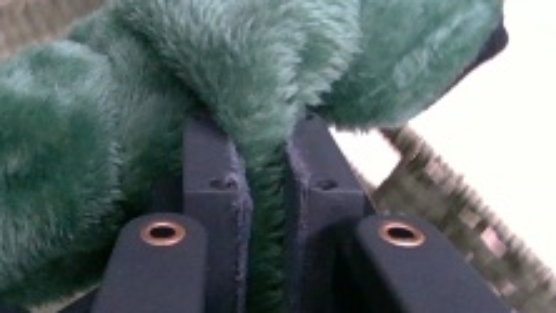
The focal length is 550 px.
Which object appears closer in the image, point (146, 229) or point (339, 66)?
point (146, 229)

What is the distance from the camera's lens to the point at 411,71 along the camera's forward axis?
4.49 inches

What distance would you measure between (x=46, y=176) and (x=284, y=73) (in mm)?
44

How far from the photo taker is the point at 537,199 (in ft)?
1.149

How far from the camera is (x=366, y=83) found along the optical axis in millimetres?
110

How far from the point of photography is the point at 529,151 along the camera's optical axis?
367 millimetres

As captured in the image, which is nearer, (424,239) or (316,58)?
(424,239)

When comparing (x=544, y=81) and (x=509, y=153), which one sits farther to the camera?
(x=544, y=81)

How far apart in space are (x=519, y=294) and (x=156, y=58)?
0.157 metres

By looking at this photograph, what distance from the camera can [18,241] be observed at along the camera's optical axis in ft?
0.284

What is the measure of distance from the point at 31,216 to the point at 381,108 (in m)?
0.072

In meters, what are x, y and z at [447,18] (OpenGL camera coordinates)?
(0.034, 0.029, -0.116)

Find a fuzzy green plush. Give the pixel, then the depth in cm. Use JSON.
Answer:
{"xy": [234, 63], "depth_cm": 9.2}

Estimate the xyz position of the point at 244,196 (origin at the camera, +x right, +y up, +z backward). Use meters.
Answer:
(-0.005, -0.006, -0.083)

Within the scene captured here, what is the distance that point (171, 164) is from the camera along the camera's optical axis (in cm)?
9.6

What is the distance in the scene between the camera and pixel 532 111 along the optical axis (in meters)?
0.384

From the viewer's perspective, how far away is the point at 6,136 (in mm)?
86
